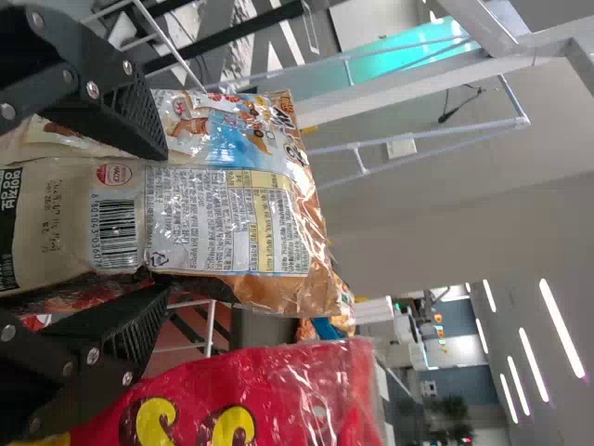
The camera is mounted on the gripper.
Camera distance of the brown-and-silver bag at <224, 217>? A rough figure will do. Don't use digits. Answer: eighteen centimetres
Give the pixel coordinates of a red bag. Answer: <269, 395>
